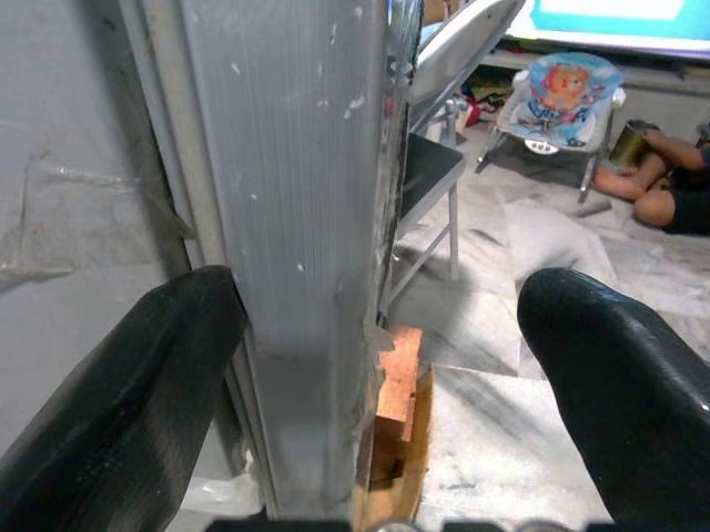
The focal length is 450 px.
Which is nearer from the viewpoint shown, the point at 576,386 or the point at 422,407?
the point at 576,386

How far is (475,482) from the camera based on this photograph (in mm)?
845

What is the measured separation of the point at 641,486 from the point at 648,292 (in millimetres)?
1297

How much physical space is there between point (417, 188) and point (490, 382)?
44.3 centimetres

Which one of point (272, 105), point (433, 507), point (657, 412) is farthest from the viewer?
point (433, 507)

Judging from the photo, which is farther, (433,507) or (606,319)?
(433,507)

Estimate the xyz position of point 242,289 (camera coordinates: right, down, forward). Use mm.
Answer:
(-28, 6, 109)

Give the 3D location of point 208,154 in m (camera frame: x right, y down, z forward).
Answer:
(-0.030, -0.022, 0.090)

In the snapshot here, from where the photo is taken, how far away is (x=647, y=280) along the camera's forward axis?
1.192 meters

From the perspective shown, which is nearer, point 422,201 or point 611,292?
point 611,292

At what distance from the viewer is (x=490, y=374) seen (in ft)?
3.220

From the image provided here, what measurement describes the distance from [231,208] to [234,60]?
0.030 m

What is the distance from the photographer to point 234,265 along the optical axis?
106 mm

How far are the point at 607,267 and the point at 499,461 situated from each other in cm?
64.7

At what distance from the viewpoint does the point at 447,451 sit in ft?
2.884

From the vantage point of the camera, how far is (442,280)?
114.1cm

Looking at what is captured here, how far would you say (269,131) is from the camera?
86 mm

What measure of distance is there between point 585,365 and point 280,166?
0.222 feet

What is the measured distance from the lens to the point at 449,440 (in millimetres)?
893

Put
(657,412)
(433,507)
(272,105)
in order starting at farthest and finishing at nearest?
(433,507) > (272,105) > (657,412)

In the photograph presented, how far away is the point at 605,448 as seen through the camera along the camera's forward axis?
0.074 meters

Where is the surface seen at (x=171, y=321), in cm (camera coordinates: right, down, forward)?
(-2.9, 0.9, 7.1)

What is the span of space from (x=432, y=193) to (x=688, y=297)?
777mm
